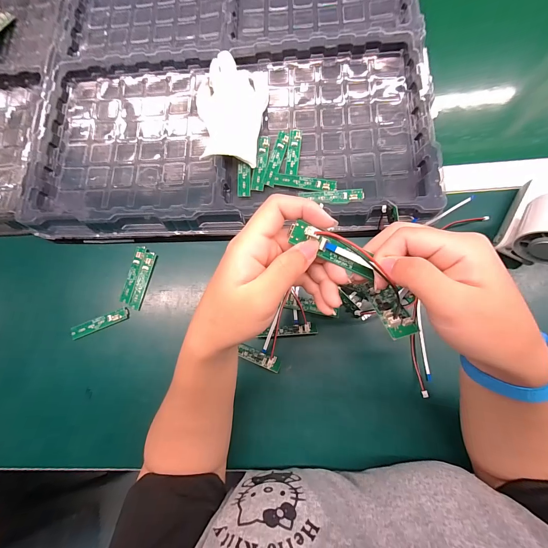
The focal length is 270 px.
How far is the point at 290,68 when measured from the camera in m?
0.411

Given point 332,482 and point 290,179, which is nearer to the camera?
point 332,482

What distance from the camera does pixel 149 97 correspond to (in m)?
0.427

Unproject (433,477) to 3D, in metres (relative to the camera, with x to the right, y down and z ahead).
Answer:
(0.138, 0.176, 0.236)

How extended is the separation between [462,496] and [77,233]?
522 millimetres

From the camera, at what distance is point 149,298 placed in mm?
398

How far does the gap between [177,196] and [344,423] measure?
14.87 inches

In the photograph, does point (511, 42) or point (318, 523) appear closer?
point (318, 523)

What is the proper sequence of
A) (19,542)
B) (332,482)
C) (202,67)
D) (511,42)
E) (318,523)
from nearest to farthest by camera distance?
(318,523), (332,482), (202,67), (19,542), (511,42)

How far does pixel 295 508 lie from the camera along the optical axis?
233 millimetres

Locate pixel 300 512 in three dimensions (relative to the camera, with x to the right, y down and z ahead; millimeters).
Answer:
(22, 200, 230)

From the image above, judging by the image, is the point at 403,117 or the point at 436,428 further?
the point at 403,117

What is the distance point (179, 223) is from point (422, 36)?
0.419 m

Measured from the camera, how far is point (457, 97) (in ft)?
3.611

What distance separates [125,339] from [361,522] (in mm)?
349

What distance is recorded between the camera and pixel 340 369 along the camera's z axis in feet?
1.194

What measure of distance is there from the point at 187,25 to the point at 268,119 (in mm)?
231

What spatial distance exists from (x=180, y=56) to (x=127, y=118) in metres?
0.123

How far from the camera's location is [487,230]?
372 mm

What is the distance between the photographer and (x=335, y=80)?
402 millimetres

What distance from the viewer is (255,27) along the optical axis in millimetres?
433

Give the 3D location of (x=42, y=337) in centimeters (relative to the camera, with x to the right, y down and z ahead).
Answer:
(-35.3, 9.8, 41.9)

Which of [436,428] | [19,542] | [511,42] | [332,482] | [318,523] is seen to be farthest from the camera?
[511,42]
